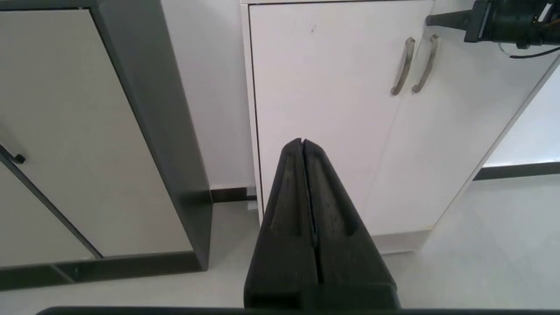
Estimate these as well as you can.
**Question:** Give me the depth of the spot at pixel (x=470, y=283).
**Answer:** approximately 38.9 inches

**Question:** the camera and the spot at pixel (x=92, y=241) less than 80 inches apart? Write 1 for yes and 0 for no.
**Answer:** 1

**Question:** Find the real distance, not the image one, between the spot at pixel (x=493, y=219) and the spot at pixel (x=470, y=283).
**Answer:** approximately 12.6 inches

**Question:** Need depth of the spot at pixel (x=394, y=245) from the camera.
**Answer:** approximately 40.9 inches

